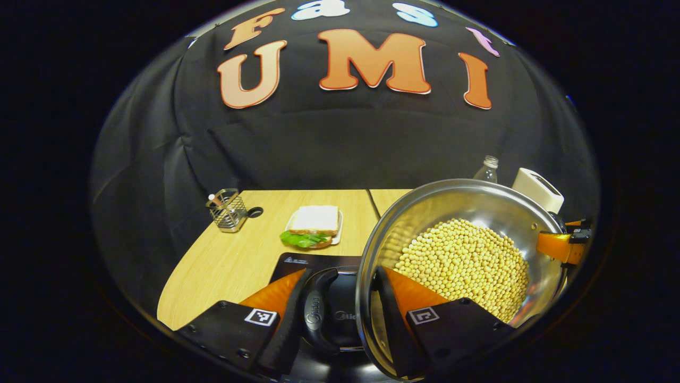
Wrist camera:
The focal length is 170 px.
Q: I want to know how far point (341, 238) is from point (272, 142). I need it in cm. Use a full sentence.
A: Point (341, 238) and point (272, 142) are 41.8 cm apart.
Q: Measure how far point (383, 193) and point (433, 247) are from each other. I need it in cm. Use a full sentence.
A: Taking depth into account, point (383, 193) and point (433, 247) are 38.8 cm apart.
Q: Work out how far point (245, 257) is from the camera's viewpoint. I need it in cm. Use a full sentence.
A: Along the camera's viewing axis, point (245, 257) is 32.7 cm out.
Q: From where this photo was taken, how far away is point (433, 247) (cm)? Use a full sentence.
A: The camera is separated from point (433, 247) by 18.1 cm.
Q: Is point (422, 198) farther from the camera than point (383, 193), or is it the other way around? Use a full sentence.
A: In terms of distance to the camera, between point (422, 198) and point (383, 193) the larger belongs to point (383, 193).
